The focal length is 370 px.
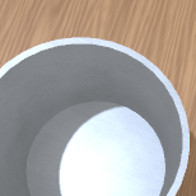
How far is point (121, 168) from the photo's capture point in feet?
0.752

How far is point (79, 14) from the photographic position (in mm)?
270

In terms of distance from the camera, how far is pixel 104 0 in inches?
10.73

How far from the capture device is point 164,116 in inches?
7.40
